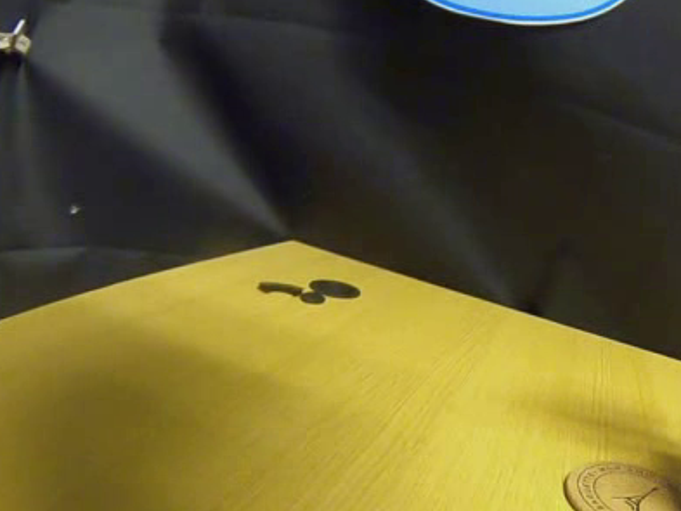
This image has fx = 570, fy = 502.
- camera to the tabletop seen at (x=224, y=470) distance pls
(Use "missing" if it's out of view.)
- 27.4 cm
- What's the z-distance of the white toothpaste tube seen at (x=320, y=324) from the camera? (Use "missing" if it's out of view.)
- missing
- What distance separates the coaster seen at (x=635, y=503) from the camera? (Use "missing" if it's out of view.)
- 26.2 cm
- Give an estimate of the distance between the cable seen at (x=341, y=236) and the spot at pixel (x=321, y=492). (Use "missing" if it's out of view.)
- missing
